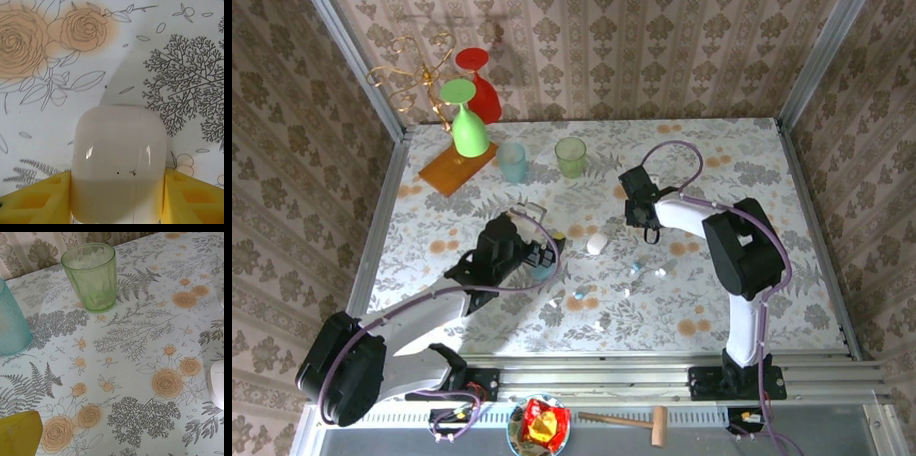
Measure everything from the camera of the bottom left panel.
### How wide does the green cup located at (91, 276) measure? No need to be exact. Tell me briefly.
Best guess: 0.07 m.

### The green cup located at (91, 276) length? No need to be exact. Tell me briefly.
0.11 m, roughly.

